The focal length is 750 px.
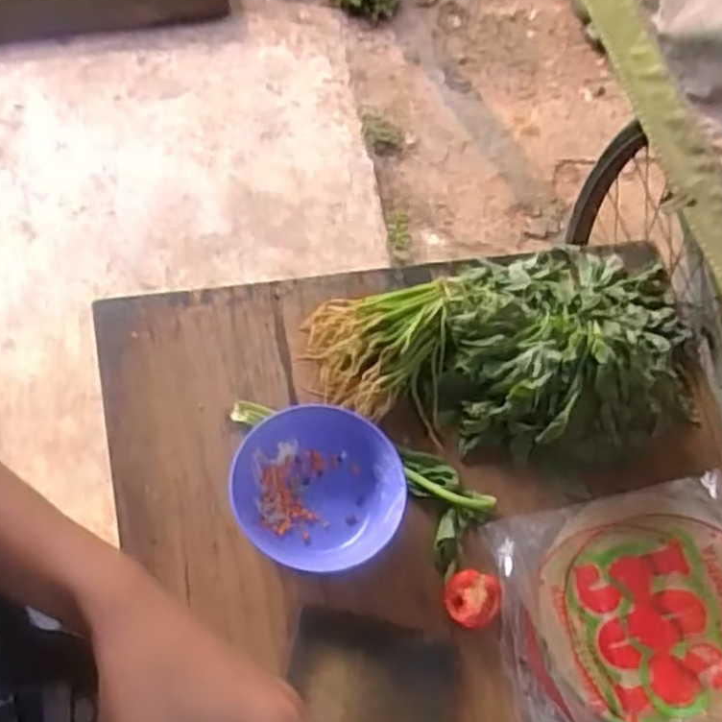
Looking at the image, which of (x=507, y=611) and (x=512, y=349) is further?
(x=512, y=349)

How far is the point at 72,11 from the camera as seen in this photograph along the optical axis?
224.1 cm

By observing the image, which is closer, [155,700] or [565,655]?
[155,700]

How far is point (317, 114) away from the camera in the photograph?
2087mm

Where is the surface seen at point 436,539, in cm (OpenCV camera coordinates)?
(6.8, 16.6, 67.0)

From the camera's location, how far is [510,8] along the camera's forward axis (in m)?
2.560

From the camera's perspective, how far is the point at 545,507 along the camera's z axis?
0.701 meters

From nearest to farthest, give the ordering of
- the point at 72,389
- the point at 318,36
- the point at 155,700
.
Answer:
1. the point at 155,700
2. the point at 72,389
3. the point at 318,36

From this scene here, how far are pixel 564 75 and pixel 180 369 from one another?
6.783 ft

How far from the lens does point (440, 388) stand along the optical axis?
73.5cm

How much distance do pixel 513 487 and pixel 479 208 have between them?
1.476m

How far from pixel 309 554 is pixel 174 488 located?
0.435ft

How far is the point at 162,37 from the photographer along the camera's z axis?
215.9 centimetres

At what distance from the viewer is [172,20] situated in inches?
87.26

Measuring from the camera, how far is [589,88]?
96.37 inches

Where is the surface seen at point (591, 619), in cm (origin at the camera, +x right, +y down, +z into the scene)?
(20.8, 23.7, 66.0)

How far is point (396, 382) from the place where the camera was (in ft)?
2.290

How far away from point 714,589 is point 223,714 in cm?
56.6

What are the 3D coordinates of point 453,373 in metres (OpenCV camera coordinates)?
(0.086, 0.018, 0.731)

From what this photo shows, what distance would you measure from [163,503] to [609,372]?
41.3 centimetres

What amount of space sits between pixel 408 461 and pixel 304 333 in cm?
16.3

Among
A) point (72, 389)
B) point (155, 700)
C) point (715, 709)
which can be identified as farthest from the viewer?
point (72, 389)
